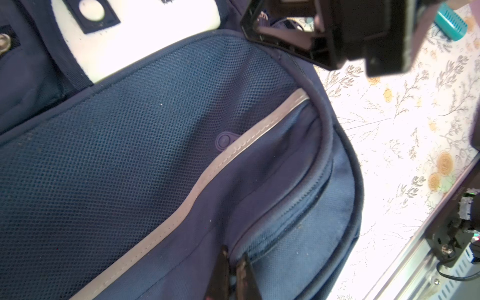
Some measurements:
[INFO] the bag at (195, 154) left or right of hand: left
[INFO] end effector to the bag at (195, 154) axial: 5.3 cm
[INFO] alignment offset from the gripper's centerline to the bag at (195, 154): left by 2.7 cm, then up by 3.3 cm
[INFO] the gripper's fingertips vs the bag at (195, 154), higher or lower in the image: lower
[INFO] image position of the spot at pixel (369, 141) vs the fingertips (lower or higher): higher
